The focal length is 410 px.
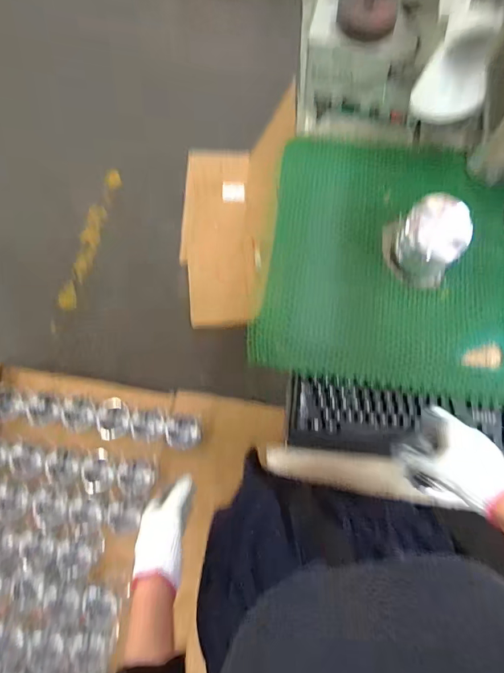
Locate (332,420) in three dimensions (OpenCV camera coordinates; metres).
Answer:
(0.139, 0.142, 0.701)

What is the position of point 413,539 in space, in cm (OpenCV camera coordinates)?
(19.2, 23.9, 48.5)

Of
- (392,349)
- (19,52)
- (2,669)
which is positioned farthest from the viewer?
(19,52)

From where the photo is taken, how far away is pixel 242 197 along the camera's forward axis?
1.589m

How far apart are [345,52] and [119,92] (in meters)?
1.579

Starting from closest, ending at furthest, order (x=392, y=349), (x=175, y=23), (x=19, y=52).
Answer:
(x=392, y=349), (x=19, y=52), (x=175, y=23)

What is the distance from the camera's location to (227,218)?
1585mm

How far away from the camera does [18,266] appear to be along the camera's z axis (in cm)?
168.9

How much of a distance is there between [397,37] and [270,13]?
162.5cm

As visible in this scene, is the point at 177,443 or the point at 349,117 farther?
the point at 177,443

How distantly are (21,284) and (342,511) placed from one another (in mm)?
1599

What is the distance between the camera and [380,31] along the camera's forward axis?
22.81 inches

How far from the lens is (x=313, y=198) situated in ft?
2.255

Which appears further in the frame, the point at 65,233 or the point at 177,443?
the point at 65,233

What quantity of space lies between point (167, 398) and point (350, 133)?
0.895 m

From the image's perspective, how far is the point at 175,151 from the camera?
2.044 m

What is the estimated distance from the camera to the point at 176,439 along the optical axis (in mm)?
1229

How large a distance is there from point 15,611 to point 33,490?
29.0 cm

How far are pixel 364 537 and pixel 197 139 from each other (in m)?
2.040

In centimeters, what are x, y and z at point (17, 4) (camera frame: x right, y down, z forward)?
(-86.0, -122.8, 155.4)

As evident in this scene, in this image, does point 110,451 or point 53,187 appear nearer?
point 110,451

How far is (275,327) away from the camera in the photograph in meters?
0.669

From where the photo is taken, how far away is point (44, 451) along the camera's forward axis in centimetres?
123.4
